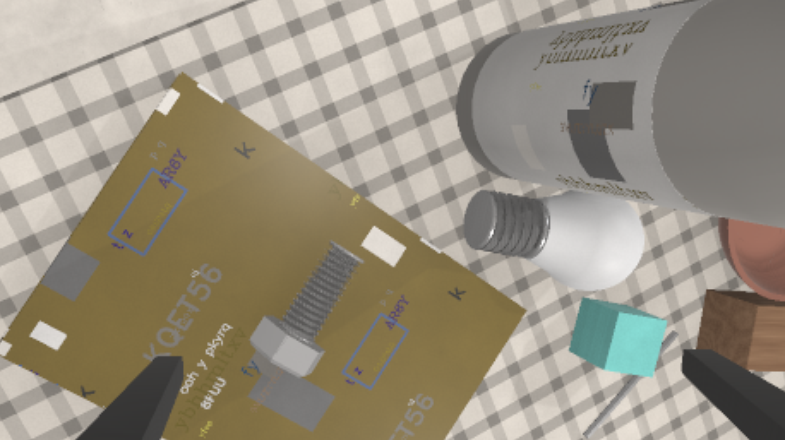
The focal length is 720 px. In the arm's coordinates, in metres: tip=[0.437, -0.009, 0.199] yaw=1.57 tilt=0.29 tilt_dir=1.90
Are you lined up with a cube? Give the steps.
Cube: pixel (617, 338)
Where the gripper would land: (276, 234)
Error right in the picture ≈ 0.151 m
Error up in the picture ≈ -0.054 m
Picture right, in the arm's axes = (cos(yaw), sin(yaw)) = (cos(1.57), sin(1.57)) = (0.001, 1.000)
Picture up, in the arm's axes = (-sin(yaw), cos(yaw)) = (-1.000, 0.001)
Move = error right * picture right + error up * picture up = 0.151 * (0.001, 1.000) + (-0.054) * (-1.000, 0.001) = (0.054, 0.151) m
Target = tip + move = (0.437, -0.009) + (0.054, 0.151) = (0.491, 0.142) m
Length of the move = sqrt(0.054^2 + 0.151^2) = 0.160 m
Lined up (within 0.02 m)? 0.160 >= 0.02, so no
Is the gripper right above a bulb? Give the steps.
Bulb: pixel (559, 235)
Where the gripper would land: (276, 234)
Error right in the picture ≈ 0.113 m
Error up in the picture ≈ -0.003 m
Picture right, in the arm's axes = (cos(yaw), sin(yaw)) = (cos(1.57), sin(1.57)) = (0.001, 1.000)
Picture up, in the arm's axes = (-sin(yaw), cos(yaw)) = (-1.000, 0.001)
Move = error right * picture right + error up * picture up = 0.113 * (0.001, 1.000) + (-0.003) * (-1.000, 0.001) = (0.003, 0.113) m
Target = tip + move = (0.437, -0.009) + (0.003, 0.113) = (0.440, 0.104) m
Length of the move = sqrt(0.003^2 + 0.113^2) = 0.113 m
Lined up (within 0.02 m)? 0.113 >= 0.02, so no
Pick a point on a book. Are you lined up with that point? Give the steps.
Book: pixel (239, 261)
Where the gripper would land: (276, 234)
Error right in the picture ≈ -0.015 m
Error up in the picture ≈ -0.009 m
Picture right, in the arm's axes = (cos(yaw), sin(yaw)) = (cos(1.57), sin(1.57)) = (0.001, 1.000)
Picture up, in the arm's axes = (-sin(yaw), cos(yaw)) = (-1.000, 0.001)
Move = error right * picture right + error up * picture up = -0.015 * (0.001, 1.000) + (-0.009) * (-1.000, 0.001) = (0.009, -0.015) m
Target = tip + move = (0.437, -0.009) + (0.009, -0.015) = (0.446, -0.024) m
Length of the move = sqrt(0.009^2 + (-0.015)^2) = 0.017 m
Lined up (within 0.02 m)? 0.017 < 0.02, so yes
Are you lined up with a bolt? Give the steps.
Bolt: pixel (305, 315)
Where the gripper would land: (276, 234)
Error right in the picture ≈ 0.007 m
Error up in the picture ≈ -0.028 m
Picture right, in the arm's axes = (cos(yaw), sin(yaw)) = (cos(1.57), sin(1.57)) = (0.001, 1.000)
Picture up, in the arm's axes = (-sin(yaw), cos(yaw)) = (-1.000, 0.001)
Move = error right * picture right + error up * picture up = 0.007 * (0.001, 1.000) + (-0.028) * (-1.000, 0.001) = (0.028, 0.007) m
Target = tip + move = (0.437, -0.009) + (0.028, 0.007) = (0.465, -0.002) m
Length of the move = sqrt(0.028^2 + 0.007^2) = 0.029 m
Lined up (within 0.02 m)? 0.029 >= 0.02, so no
